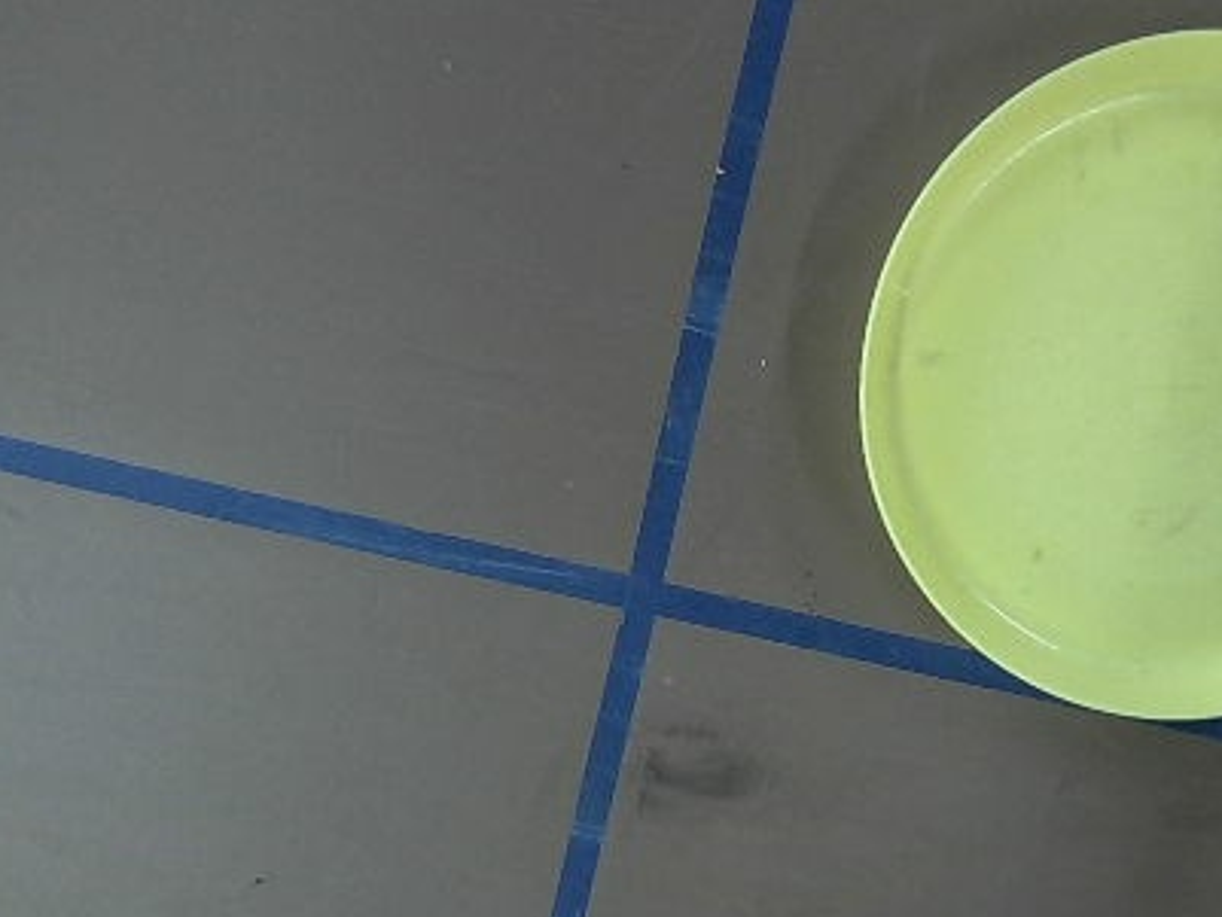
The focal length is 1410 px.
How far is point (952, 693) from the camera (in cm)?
41.7
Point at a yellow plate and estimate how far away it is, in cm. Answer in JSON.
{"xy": [1196, 376], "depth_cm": 39.9}
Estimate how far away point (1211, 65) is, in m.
0.38
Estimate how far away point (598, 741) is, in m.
0.42
